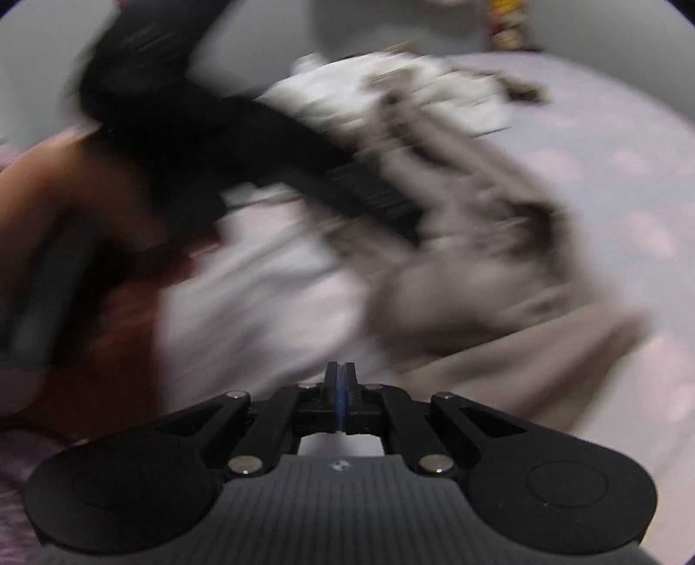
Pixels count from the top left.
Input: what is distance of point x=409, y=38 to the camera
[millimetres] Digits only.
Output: 1332
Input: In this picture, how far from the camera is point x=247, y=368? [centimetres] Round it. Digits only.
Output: 21
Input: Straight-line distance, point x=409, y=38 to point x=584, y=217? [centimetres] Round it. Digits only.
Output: 169
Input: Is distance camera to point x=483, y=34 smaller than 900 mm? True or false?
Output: false
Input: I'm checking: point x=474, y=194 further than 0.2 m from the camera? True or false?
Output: true
